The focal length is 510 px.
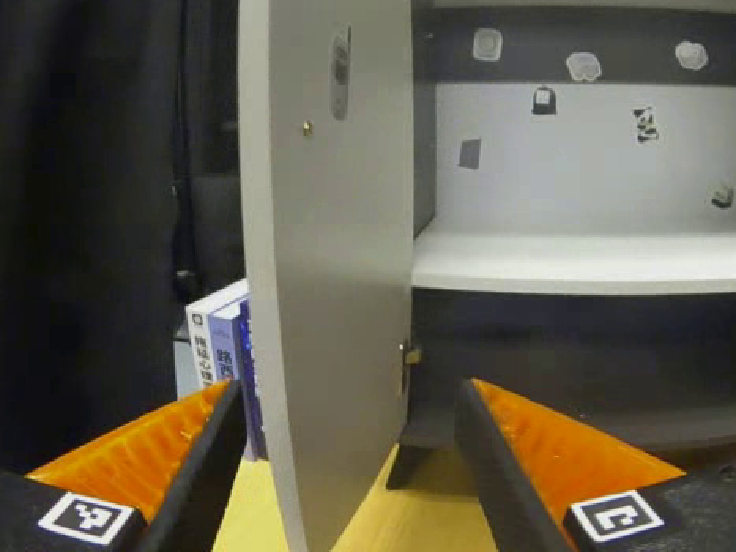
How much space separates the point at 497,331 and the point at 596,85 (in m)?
0.412

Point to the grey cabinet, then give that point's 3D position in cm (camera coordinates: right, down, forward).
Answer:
(621,256), at (26.1, -1.1, 47.6)

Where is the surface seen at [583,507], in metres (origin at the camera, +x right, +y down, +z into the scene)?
(0.040, 0.052, 0.080)

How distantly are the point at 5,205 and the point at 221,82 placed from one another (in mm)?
428

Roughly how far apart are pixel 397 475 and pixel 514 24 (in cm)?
66.7

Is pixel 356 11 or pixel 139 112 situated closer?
pixel 356 11

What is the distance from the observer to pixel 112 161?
2.280 feet

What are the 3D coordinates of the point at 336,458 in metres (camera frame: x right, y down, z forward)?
(-0.018, 0.130, 0.296)

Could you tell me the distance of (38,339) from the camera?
0.637m

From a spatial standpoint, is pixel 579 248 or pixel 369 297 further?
pixel 579 248

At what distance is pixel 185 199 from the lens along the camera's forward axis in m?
0.824

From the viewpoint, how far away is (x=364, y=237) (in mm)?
303

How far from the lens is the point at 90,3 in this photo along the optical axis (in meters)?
0.554

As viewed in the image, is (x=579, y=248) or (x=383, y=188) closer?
(x=383, y=188)

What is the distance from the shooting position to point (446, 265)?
470 mm

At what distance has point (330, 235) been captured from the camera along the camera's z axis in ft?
0.810

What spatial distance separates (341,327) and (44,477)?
198 mm

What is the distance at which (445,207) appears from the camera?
0.702 meters
